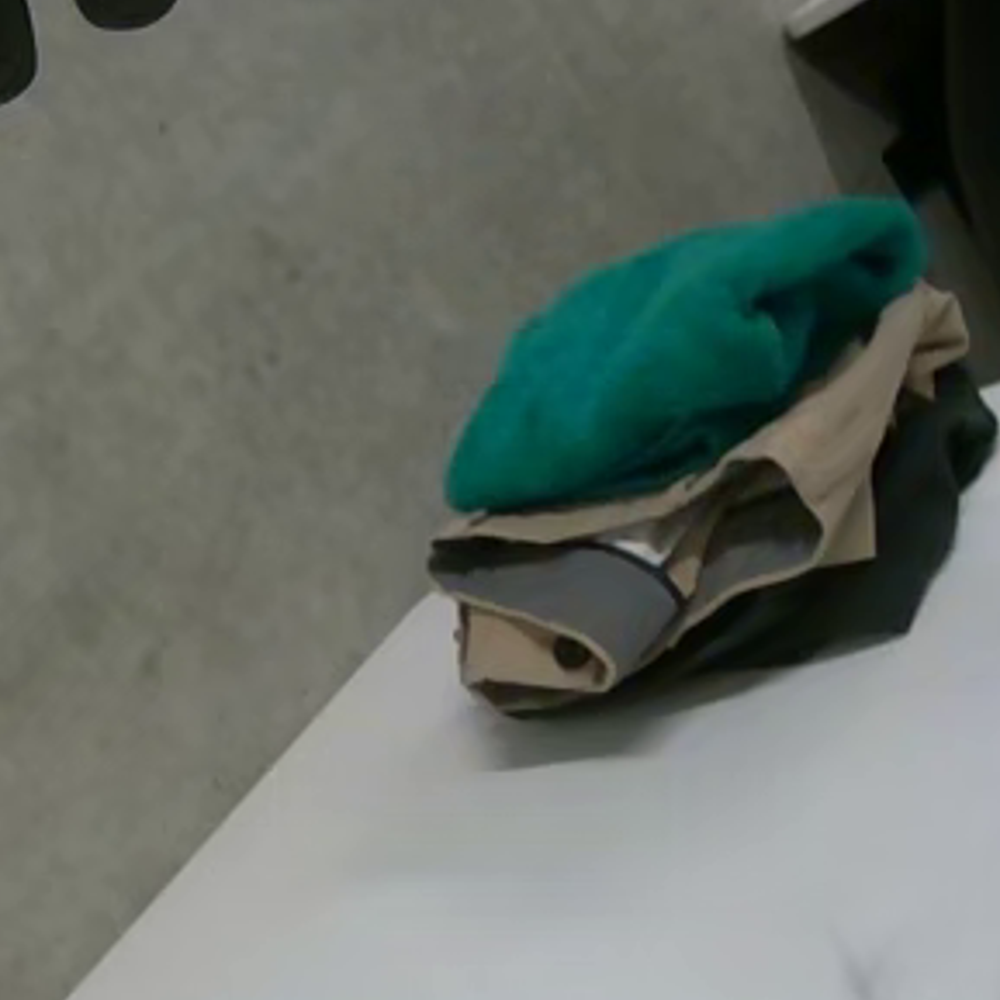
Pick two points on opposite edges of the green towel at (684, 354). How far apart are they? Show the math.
Real size ≈ 22.8 cm
Opposite edges: (459, 445), (922, 260)
Size in pixels = √((922 − 459)² + (445 − 260)²) = 499 px
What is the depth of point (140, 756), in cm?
83.0
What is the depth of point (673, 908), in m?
0.482
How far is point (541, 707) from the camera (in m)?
0.693
